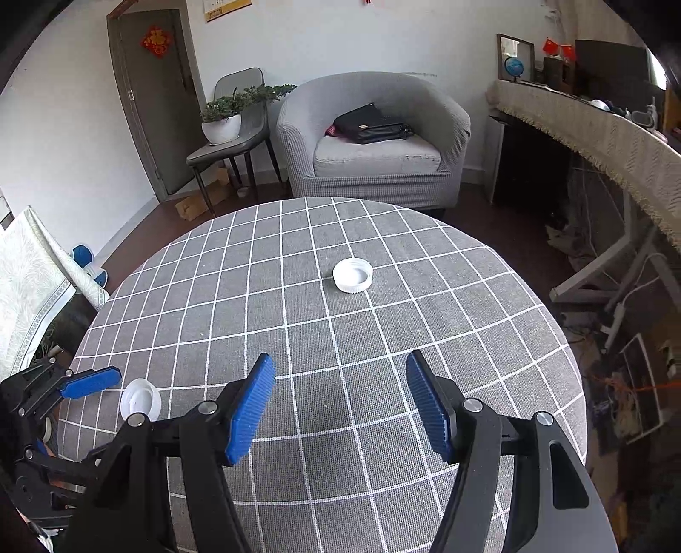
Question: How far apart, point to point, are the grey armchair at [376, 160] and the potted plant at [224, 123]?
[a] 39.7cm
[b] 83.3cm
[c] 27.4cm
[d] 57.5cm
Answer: [b]

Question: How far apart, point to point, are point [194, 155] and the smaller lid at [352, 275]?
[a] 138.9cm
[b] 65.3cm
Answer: [a]

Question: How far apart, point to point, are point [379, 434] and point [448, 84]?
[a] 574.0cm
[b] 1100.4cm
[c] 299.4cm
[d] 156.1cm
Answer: [d]

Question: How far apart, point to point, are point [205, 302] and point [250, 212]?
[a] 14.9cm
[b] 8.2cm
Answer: [a]

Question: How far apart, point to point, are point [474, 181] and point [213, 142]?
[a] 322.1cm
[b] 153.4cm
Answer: [b]

